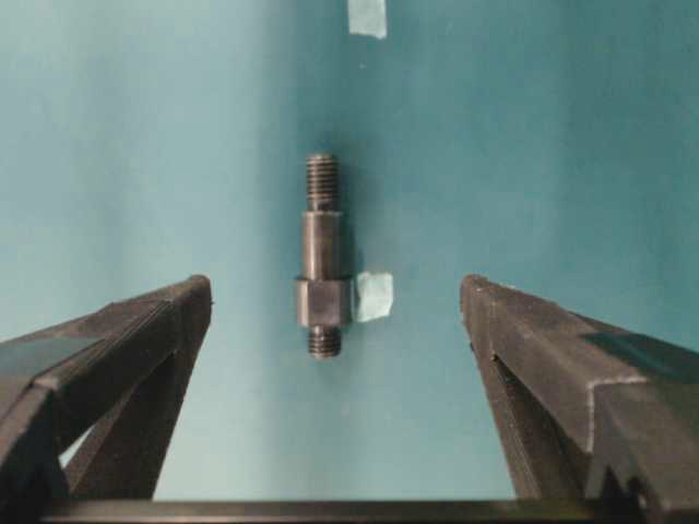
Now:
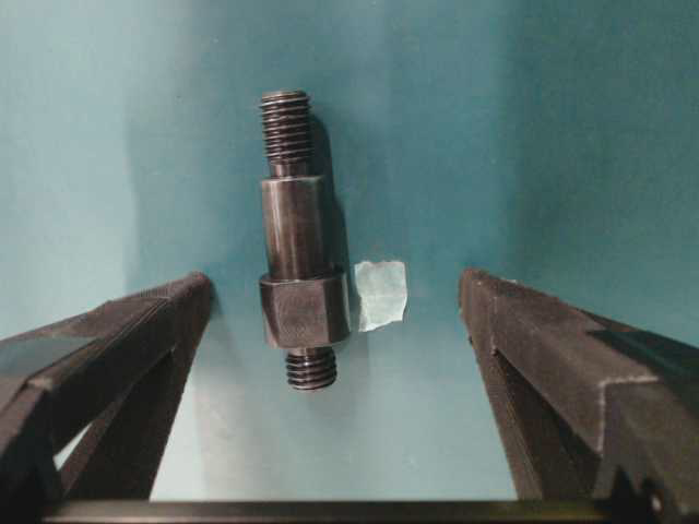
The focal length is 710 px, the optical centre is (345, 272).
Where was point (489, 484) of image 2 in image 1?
[441, 436]
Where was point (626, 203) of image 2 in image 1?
[542, 244]
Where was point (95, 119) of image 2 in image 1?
[189, 163]
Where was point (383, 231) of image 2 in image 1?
[379, 253]
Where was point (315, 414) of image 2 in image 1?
[322, 379]
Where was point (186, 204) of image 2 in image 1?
[245, 225]
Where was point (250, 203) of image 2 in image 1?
[290, 227]
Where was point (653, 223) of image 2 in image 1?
[560, 259]
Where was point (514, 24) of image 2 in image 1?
[475, 123]
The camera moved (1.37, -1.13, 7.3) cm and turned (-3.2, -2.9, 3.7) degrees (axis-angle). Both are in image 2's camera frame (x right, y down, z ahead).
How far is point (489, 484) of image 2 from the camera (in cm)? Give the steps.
In image 1: (441, 436)
Lens distortion: small
Corrected for the turn = (441, 436) rotated by (3.2, 2.9, -3.7) degrees = (486, 388)
Parallax in y = 388 − 484 = -96 px
Pixels from centre = 388 − 272 = 116 px
Depth = (focal length × move down − pixels from centre × move ahead) ÷ parallax = (710 × (-1.13) − 116 × 7.3) ÷ (-96) = (-802.3 − 846.8) ÷ (-96) = -1649.1 ÷ (-96) = 17.2 cm
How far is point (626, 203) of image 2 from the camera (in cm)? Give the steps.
In image 1: (542, 244)
Lens distortion: small
Corrected for the turn = (542, 244) rotated by (3.2, 2.9, -3.7) degrees = (579, 189)
Parallax in x = 579 − 626 = -47 px
Pixels from centre = 579 − 345 = 234 px
Depth = (focal length × move right − pixels from centre × move ahead) ÷ parallax = (710 × 1.37 − 234 × 7.3) ÷ (-47) = (972.7 − 1708.2) ÷ (-47) = -735.5 ÷ (-47) = 15.6 cm
